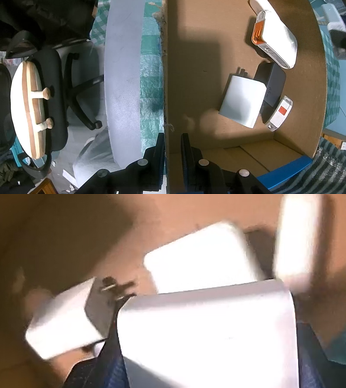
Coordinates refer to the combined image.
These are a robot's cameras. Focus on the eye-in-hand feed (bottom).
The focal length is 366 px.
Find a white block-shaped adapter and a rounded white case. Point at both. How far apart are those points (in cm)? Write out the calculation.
White block-shaped adapter: at (212, 366), depth ~ 9.7 cm
Rounded white case: at (300, 236), depth ~ 22.7 cm
Difference in the image plane ~ 6.8 cm
Depth difference = 22.7 - 9.7 = 13.0 cm
Distance = sqrt(difference in the image plane**2 + depth difference**2) = sqrt(6.8**2 + 13.0**2) = 14.7 cm
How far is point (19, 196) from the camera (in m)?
0.269
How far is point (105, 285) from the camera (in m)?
0.284
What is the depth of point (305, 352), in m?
0.097
